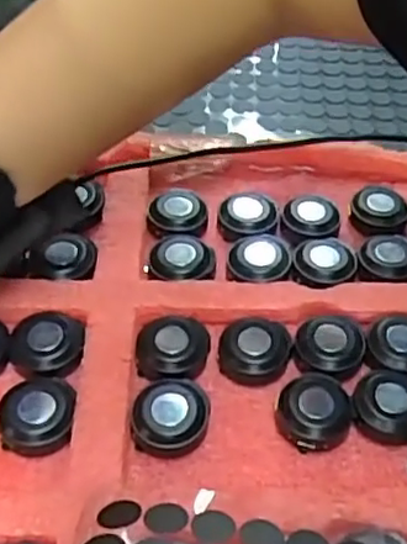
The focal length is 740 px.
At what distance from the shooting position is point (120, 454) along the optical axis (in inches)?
10.92

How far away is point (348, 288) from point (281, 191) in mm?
81

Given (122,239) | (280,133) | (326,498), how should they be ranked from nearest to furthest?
(326,498) < (122,239) < (280,133)

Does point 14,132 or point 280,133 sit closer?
point 14,132

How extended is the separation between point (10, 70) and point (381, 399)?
0.608 feet

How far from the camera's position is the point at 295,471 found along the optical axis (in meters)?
0.283

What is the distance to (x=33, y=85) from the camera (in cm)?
26.4

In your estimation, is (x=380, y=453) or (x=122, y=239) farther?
(x=122, y=239)

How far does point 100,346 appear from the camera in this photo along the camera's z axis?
0.310m

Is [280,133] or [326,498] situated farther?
[280,133]

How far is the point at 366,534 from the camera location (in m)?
0.255

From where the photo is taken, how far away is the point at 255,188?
0.393 metres

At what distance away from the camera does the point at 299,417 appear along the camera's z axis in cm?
28.8

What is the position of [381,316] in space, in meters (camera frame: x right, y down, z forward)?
(0.079, 0.019, 0.324)

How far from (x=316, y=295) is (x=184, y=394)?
3.05 inches

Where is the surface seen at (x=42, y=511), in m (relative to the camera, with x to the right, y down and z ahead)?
(-0.055, 0.082, 0.263)

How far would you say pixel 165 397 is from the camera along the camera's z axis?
291 millimetres

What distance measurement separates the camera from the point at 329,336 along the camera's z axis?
0.311 metres

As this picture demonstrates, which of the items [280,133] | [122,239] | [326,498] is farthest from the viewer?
[280,133]

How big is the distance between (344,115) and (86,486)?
0.958 ft

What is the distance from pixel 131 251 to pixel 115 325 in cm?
4.2

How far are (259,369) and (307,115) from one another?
0.697 feet

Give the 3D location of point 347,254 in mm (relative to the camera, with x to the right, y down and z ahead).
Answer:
(68, -8, 345)
